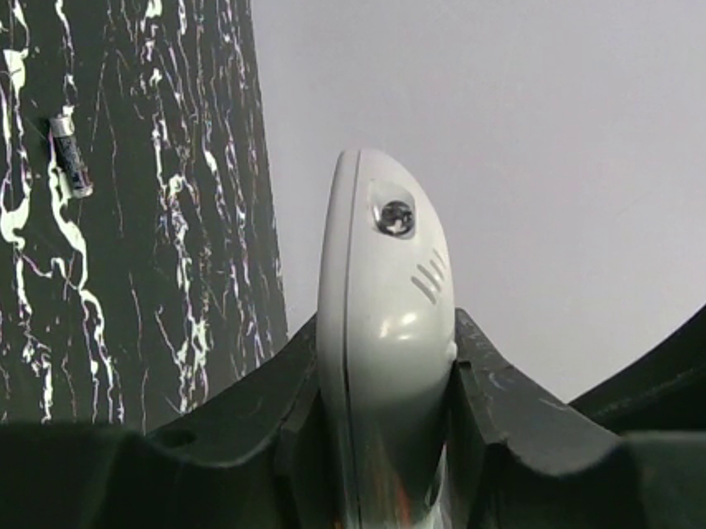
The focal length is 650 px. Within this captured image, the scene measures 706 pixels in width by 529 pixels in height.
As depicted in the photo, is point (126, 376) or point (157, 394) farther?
point (157, 394)

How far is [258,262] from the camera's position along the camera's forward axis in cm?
65.9

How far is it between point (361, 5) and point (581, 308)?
1.476 ft

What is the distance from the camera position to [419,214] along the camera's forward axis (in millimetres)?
102

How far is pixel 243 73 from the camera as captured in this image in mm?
672

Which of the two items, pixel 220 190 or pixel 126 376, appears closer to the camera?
pixel 126 376

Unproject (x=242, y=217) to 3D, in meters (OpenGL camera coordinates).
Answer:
(-0.105, 0.045, -0.625)

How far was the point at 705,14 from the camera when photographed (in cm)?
70.6

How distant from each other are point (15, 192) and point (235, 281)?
0.29 m

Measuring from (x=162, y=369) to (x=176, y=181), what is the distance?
0.14 metres

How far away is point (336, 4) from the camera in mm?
773

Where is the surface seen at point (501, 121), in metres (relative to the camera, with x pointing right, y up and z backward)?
(0.177, 0.170, -0.751)

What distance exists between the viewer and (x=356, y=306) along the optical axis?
0.09 meters

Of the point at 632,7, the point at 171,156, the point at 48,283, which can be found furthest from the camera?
the point at 632,7

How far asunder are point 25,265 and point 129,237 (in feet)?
0.33

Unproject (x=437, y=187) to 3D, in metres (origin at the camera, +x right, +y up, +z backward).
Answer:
(0.102, 0.093, -0.768)

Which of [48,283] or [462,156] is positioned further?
[462,156]

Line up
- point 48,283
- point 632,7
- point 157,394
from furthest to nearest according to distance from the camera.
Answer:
1. point 632,7
2. point 157,394
3. point 48,283

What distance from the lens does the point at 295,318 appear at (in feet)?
2.53

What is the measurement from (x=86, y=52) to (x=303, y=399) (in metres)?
0.35

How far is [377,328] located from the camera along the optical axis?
0.298 feet

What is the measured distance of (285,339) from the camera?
2.384ft

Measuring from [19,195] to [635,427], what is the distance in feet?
0.92
